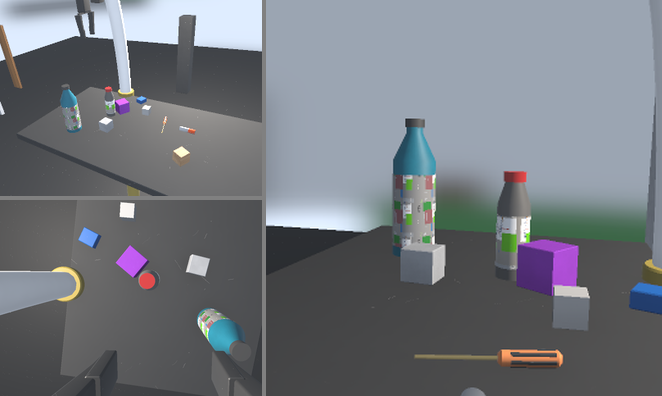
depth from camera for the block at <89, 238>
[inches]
19.3
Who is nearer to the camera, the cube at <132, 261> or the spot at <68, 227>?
cube at <132, 261>
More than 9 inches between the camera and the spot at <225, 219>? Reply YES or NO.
YES
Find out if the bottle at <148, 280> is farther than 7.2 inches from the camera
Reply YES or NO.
YES
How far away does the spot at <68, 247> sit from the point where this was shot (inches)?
58.0
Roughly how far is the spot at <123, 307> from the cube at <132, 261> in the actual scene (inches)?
5.2
